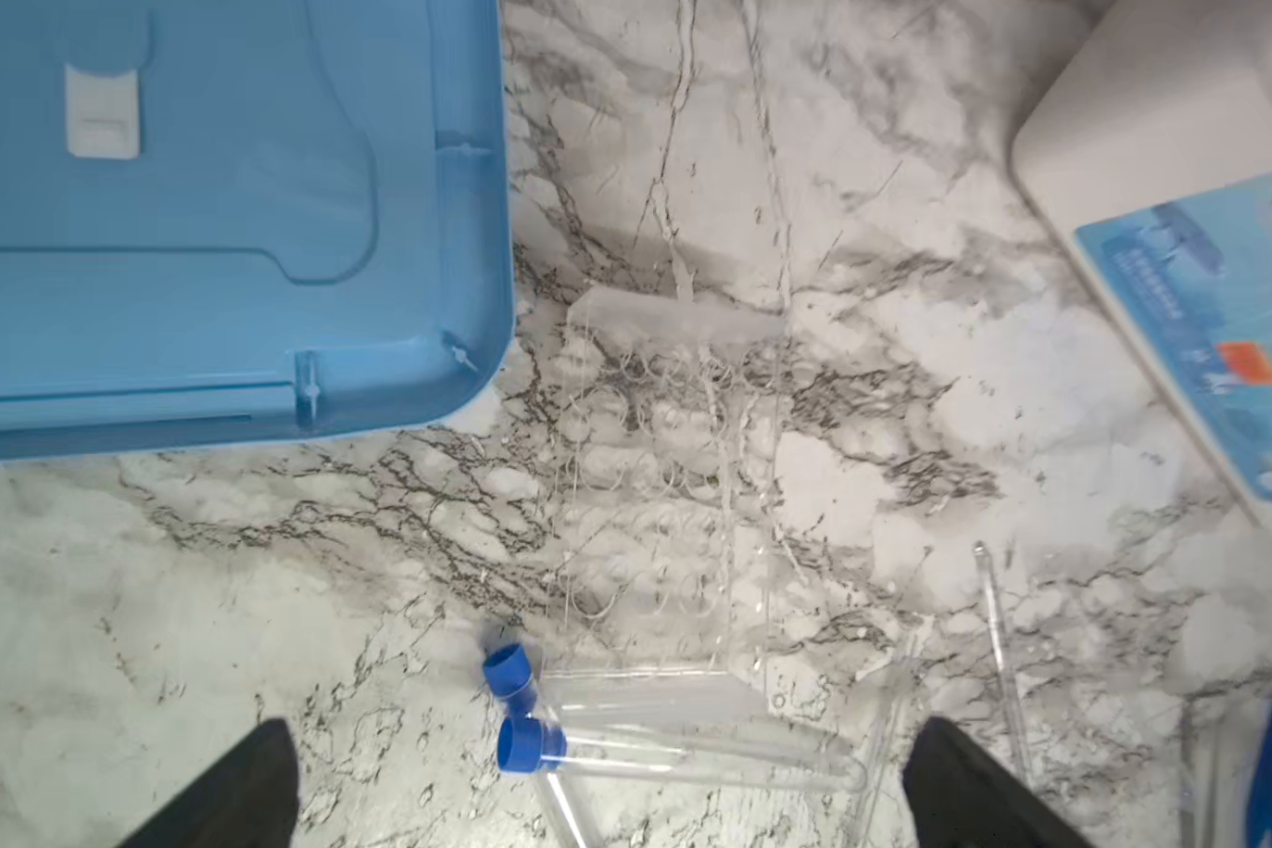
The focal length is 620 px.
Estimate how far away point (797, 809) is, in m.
0.258
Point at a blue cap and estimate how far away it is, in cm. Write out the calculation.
Position in the image: (532, 740)
Edges: (497, 745), (565, 745)
Apparent size = 565 - 497 = 68 px
Real size ≈ 2.2 cm
Distance = focal length * real size / apparent size = 620 * 2.2 / 68 = 20.1 cm
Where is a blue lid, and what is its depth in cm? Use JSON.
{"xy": [94, 99], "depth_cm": 19.2}
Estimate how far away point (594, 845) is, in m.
0.232
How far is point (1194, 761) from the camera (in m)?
0.330
